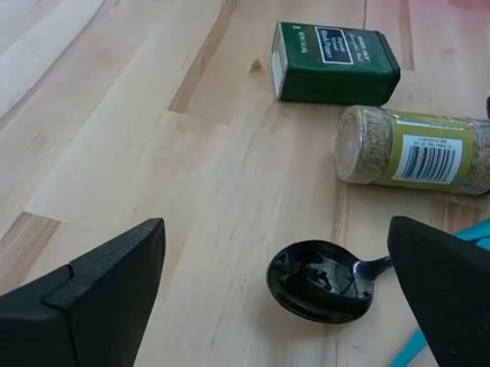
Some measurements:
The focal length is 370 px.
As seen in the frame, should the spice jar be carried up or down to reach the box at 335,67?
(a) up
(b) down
(a)
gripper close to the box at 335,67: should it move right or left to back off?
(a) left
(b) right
(a)
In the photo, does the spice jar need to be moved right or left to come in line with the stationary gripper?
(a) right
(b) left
(b)
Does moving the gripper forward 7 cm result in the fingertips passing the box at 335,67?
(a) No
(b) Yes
(a)
